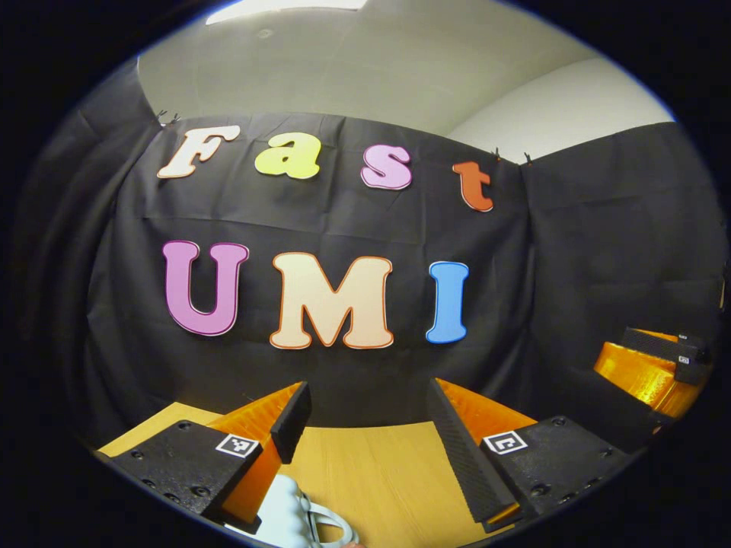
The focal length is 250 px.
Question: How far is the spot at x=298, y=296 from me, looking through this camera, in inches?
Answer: 23.9 inches.

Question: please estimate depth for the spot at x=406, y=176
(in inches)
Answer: 30.5 inches.

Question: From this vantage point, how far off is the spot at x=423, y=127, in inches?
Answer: 83.7 inches.

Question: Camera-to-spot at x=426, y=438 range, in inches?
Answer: 20.7 inches.

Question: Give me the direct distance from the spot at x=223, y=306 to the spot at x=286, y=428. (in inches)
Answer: 22.9 inches.

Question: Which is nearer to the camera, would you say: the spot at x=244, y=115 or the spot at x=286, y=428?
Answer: The spot at x=286, y=428.

